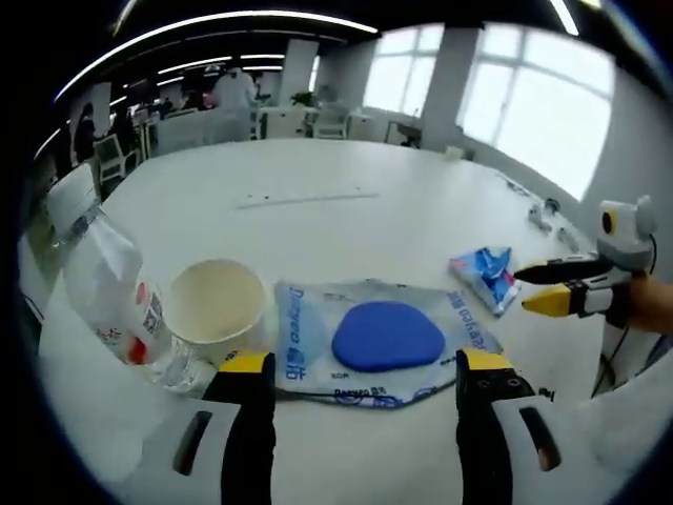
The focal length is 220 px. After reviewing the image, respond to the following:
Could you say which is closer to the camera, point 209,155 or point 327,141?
point 209,155

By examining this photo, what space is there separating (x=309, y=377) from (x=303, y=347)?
1.04 inches

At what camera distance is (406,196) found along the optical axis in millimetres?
505

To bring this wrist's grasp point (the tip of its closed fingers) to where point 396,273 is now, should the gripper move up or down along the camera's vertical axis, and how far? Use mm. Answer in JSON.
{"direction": "up", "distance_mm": 33}

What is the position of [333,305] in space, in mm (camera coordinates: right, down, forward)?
(-23, 45, 214)

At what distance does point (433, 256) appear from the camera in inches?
13.18

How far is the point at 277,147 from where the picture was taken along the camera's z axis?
2.220ft

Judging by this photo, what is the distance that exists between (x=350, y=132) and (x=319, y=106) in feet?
1.97

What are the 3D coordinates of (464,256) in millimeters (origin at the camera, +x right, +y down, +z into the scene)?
(177, -6, 341)

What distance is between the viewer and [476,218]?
0.51 meters

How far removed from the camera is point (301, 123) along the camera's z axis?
8.365 feet

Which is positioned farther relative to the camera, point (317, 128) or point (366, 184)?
point (317, 128)

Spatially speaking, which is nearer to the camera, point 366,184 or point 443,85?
point 366,184

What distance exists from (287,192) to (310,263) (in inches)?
8.35

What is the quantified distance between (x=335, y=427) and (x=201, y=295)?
14.2 centimetres

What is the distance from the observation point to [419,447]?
12.8 centimetres

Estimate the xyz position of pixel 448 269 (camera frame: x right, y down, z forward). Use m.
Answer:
(0.136, 0.015, 0.315)

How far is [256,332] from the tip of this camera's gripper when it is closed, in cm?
5.9

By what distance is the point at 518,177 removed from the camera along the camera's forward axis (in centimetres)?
174.2

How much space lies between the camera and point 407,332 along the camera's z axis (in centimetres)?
20.4

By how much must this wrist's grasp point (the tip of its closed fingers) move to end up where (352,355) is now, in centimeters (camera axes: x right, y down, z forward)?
(-0.1, 3.0, 5.2)

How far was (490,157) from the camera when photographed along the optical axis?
196.7cm

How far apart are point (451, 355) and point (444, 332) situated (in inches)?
1.04

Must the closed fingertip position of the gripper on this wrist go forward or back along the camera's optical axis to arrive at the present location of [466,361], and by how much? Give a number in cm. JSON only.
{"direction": "back", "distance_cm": 3.1}

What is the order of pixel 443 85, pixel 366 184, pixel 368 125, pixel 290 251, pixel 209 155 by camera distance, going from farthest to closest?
pixel 368 125
pixel 443 85
pixel 209 155
pixel 366 184
pixel 290 251

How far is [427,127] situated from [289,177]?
3.670 feet

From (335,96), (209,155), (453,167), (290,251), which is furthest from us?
(335,96)
